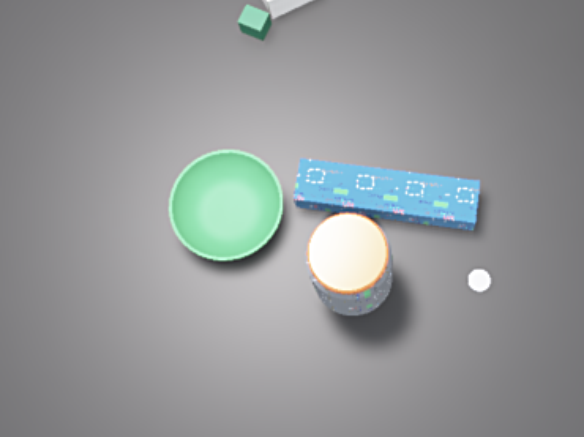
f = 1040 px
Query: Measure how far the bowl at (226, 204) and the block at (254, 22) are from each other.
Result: About 212 mm.
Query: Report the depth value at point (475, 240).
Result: About 1135 mm.
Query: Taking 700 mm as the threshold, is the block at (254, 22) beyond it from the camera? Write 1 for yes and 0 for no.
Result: 1
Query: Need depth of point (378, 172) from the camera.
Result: About 1128 mm.
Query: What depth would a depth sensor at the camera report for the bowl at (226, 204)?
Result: About 1169 mm.
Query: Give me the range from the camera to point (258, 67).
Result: About 1211 mm.
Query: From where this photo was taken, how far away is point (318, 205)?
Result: About 1141 mm.
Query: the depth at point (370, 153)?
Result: About 1172 mm.
